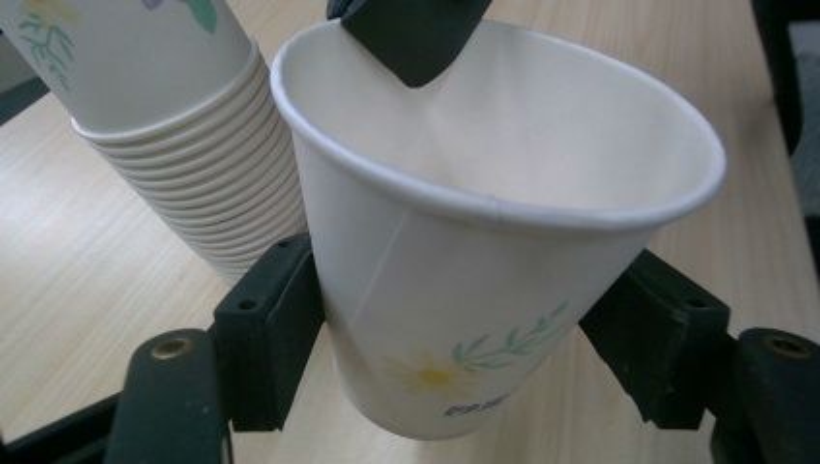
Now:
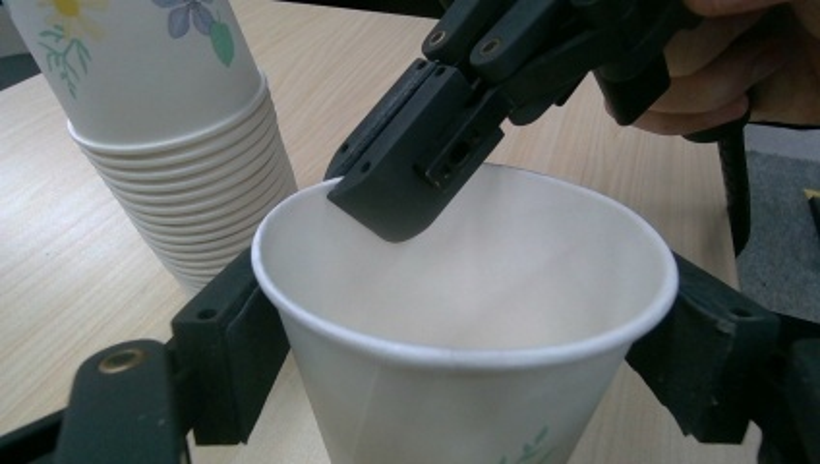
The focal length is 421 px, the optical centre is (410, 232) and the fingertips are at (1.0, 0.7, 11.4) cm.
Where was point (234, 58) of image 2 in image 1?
[218, 24]
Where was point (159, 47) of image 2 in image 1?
[138, 21]
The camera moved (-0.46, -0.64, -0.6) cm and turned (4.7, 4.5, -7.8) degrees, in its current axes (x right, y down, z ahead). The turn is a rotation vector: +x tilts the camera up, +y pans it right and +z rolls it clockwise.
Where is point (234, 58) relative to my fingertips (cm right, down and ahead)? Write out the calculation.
Match in image 1: (218, 24)
Lens distortion: small
Corrected for the turn = (218, 24) rotated by (-4.7, -4.5, 7.8) degrees = (213, 33)
Parallax in y = 33 - 58 = -25 px
Pixels from centre = 33 - 232 = -199 px
Depth = (focal length * move down - pixels from centre * move ahead) / parallax = (421 * (-0.64) - (-199) * (-0.6)) / (-25) = (-269.44 - 119.4) / (-25) = -388.84 / (-25) = 15.6 cm
Right of the camera = (x - centre x) * depth / focal length = (234 - 410) * 15.6 / 421 = -6.5 cm
Down from the camera = (y - centre y) * depth / focal length = (58 - 232) * 15.6 / 421 = -6.4 cm
Offset = (right, down, depth) - fingertips = (-6.5, -6.4, 15.6) - (1.0, 0.7, 11.4) = (-7.5, -7.1, 4.2) cm
If I closed now, would that point be between the fingertips? no
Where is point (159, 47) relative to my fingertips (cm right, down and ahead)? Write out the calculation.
Match in image 1: (138, 21)
Lens distortion: small
Corrected for the turn = (138, 21) rotated by (-4.7, -4.5, 7.8) degrees = (131, 16)
Parallax in y = 16 - 47 = -31 px
Pixels from centre = 16 - 232 = -216 px
Depth = (focal length * move down - pixels from centre * move ahead) / parallax = (421 * (-0.64) - (-216) * (-0.6)) / (-31) = (-269.44 - 129.6) / (-31) = -399.04 / (-31) = 12.9 cm
Right of the camera = (x - centre x) * depth / focal length = (159 - 410) * 12.9 / 421 = -7.7 cm
Down from the camera = (y - centre y) * depth / focal length = (47 - 232) * 12.9 / 421 = -5.7 cm
Offset = (right, down, depth) - fingertips = (-7.7, -5.7, 12.9) - (1.0, 0.7, 11.4) = (-8.7, -6.4, 1.5) cm
If I closed now, would that point be between the fingertips? no
